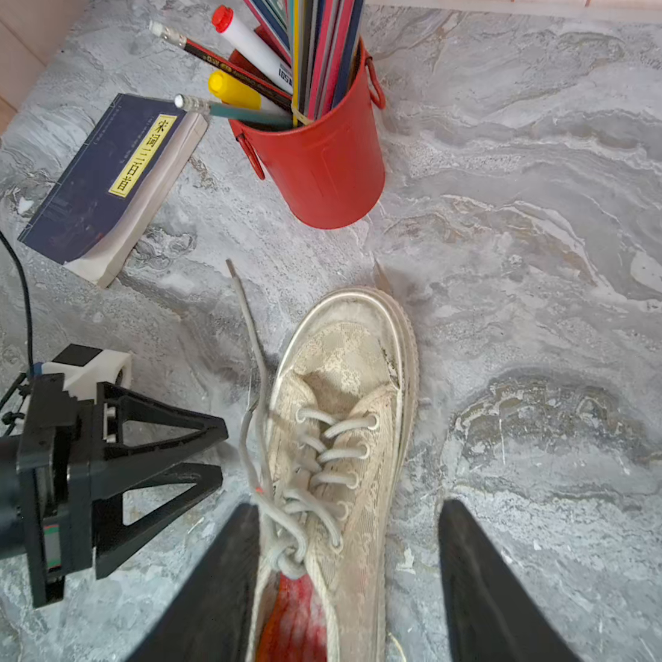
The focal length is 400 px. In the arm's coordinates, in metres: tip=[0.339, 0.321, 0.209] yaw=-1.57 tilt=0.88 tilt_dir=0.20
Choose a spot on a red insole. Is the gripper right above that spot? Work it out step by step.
Red insole: at (290, 615)
Going straight down, the gripper lands at: (419, 495)
Error right in the picture ≈ -0.065 m
Error up in the picture ≈ -0.053 m
Picture right, in the arm's axes = (cos(yaw), sin(yaw)) = (cos(-1.57), sin(-1.57)) = (0.001, -1.000)
Picture up, in the arm's axes = (-sin(yaw), cos(yaw)) = (1.000, 0.001)
Move = error right × picture right + error up × picture up = -0.065 × (0.001, -1.000) + (-0.053) × (1.000, 0.001) = (-0.053, 0.065) m
Goal = tip + move = (0.339, 0.321) + (-0.053, 0.065) = (0.286, 0.386) m
Length of the move = √((-0.053)² + 0.065²) = 0.084 m
Lined up (within 0.02 m)? 0.084 ≥ 0.02, so no
